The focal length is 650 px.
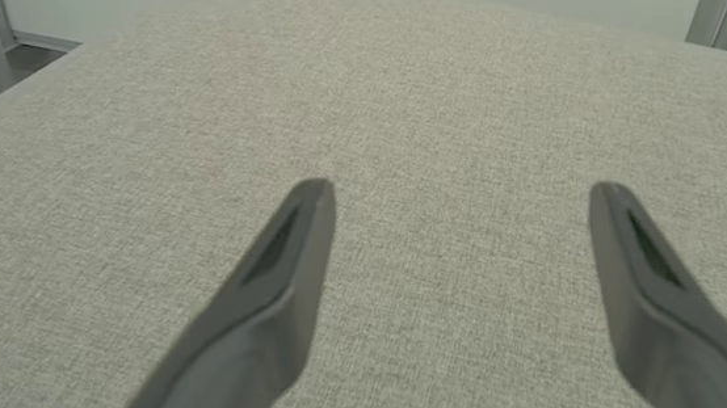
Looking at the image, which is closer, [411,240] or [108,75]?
[411,240]

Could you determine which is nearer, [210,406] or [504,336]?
[210,406]

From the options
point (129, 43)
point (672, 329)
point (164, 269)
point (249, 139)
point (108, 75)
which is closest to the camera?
point (672, 329)

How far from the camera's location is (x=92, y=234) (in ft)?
0.864

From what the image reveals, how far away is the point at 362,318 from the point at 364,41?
8.47 inches

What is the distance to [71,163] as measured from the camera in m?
0.299

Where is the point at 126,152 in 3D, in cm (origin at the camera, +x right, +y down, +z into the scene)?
(-10.6, -2.4, 30.4)

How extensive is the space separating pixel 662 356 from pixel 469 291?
16.6 cm

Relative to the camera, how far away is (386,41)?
39.5 centimetres

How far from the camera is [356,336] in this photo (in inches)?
8.92

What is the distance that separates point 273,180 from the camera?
286 mm

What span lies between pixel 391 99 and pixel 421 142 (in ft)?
0.139

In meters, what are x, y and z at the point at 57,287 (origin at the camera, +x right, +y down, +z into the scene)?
(-0.109, 0.030, 0.244)

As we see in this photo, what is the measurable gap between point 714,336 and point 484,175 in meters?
0.221

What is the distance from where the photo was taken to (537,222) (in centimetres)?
26.6

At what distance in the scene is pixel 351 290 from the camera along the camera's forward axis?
0.790 feet

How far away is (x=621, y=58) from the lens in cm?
39.6

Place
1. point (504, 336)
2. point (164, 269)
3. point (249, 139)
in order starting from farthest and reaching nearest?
point (249, 139) > point (164, 269) > point (504, 336)

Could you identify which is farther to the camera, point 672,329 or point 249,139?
point 249,139

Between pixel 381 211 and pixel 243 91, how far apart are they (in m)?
0.120

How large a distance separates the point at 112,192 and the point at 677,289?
0.827 ft

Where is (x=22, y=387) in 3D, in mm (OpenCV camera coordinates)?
(-107, 58, 217)

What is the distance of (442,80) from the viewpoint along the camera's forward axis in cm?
35.6
